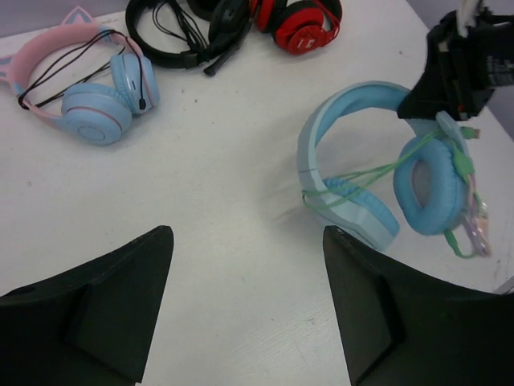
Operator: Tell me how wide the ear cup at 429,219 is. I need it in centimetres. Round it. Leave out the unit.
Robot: 7
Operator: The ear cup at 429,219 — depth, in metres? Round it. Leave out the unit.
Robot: 0.34
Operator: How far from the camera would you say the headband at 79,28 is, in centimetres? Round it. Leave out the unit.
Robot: 46
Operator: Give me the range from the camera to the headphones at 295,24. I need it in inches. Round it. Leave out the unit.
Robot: 20
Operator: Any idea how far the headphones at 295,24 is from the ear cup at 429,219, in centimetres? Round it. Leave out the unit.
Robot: 36
